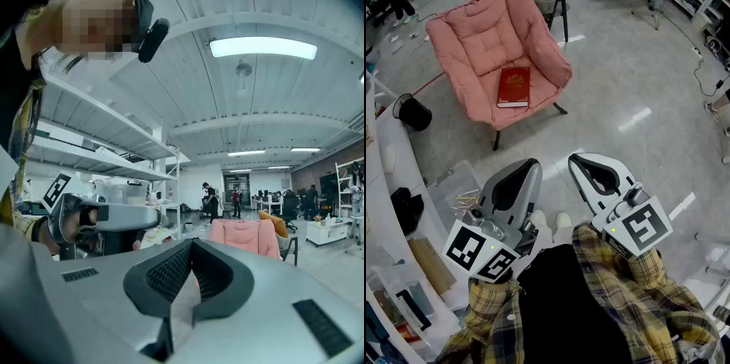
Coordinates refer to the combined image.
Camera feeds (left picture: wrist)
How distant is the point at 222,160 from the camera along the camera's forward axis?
14.653 ft

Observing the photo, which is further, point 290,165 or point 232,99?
point 290,165

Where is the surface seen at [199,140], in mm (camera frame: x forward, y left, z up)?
(3118, -517, 1278)

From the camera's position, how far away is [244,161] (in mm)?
4381

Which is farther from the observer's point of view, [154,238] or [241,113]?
[241,113]

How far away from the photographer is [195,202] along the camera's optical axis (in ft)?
15.537

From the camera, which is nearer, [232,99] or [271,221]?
[271,221]

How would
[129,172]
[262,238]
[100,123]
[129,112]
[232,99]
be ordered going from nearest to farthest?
[262,238] < [100,123] < [129,172] < [232,99] < [129,112]

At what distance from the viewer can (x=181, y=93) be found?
1.545 m

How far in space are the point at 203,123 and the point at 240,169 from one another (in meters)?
3.264

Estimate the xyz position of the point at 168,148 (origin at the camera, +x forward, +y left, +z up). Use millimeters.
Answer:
(1582, 203, 498)

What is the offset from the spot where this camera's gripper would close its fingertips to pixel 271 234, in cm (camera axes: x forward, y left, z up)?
(58.7, -76.9, -41.8)

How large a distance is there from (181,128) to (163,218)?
6.832 ft

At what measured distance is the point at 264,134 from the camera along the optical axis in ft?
7.870

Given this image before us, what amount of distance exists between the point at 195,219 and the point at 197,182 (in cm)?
162.6

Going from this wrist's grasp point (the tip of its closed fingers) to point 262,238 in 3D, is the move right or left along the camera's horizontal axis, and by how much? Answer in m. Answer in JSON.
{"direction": "right", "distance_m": 0.717}

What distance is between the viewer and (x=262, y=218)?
1.065m

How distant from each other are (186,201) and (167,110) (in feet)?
12.506

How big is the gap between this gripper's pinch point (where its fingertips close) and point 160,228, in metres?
1.595

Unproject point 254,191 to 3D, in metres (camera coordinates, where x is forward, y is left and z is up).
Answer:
(4.378, -3.398, -0.420)

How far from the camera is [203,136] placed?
2863 mm

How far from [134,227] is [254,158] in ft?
17.295

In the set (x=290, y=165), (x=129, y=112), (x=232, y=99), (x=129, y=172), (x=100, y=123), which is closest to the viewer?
(x=100, y=123)

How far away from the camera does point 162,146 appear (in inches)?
56.96

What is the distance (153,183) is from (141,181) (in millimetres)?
878

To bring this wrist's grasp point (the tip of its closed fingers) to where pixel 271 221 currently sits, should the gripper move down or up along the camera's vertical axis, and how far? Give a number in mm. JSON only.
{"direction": "down", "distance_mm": 339}

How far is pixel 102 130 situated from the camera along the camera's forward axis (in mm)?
992
